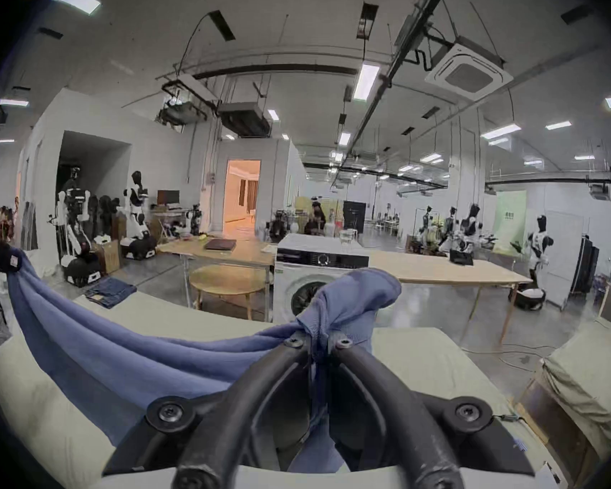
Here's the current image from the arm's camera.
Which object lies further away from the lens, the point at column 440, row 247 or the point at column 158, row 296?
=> The point at column 440, row 247.
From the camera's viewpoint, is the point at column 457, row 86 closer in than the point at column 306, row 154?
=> Yes.
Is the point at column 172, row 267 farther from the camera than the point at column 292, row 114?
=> No.
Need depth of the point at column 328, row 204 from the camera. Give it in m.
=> About 7.08 m.
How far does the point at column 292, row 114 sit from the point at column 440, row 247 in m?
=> About 7.57 m.
